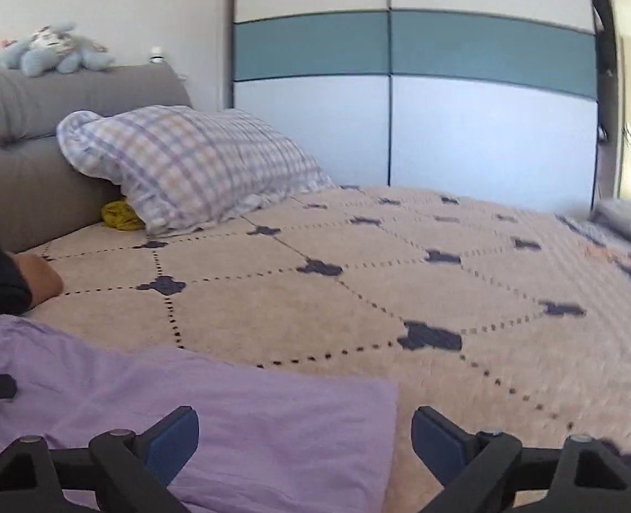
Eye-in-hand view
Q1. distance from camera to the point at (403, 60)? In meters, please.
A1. 1.521

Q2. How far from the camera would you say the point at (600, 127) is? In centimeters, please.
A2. 132.7

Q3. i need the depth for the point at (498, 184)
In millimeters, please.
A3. 1518

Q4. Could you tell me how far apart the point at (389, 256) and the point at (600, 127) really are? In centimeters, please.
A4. 137.7

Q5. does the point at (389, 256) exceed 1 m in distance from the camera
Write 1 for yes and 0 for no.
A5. 0

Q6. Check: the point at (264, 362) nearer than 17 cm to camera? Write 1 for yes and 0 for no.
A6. 0

